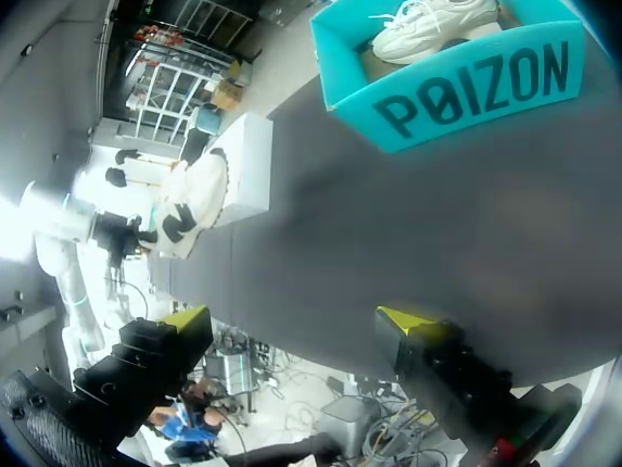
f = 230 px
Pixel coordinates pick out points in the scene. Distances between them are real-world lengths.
Calculate the distance from the point at (179, 279) to the point at (300, 316). 3.9 feet
Is the point at (378, 355) set back farther from the camera than the point at (197, 51)? no
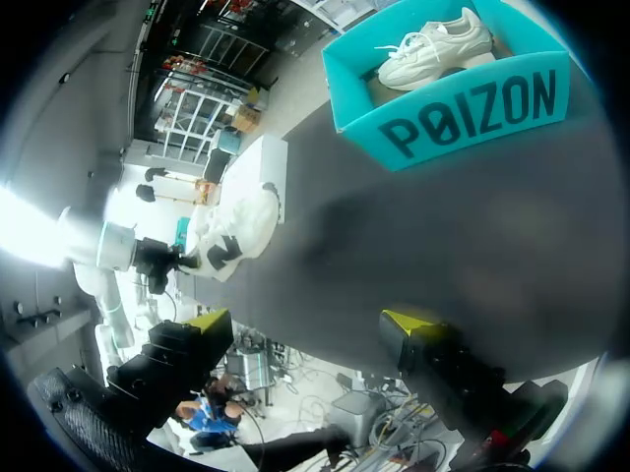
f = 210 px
Calculate the distance from the point at (261, 359) to the point at (267, 232). 6.3 feet
Is the point at (481, 229) set back farther from the camera than the point at (275, 123)? no
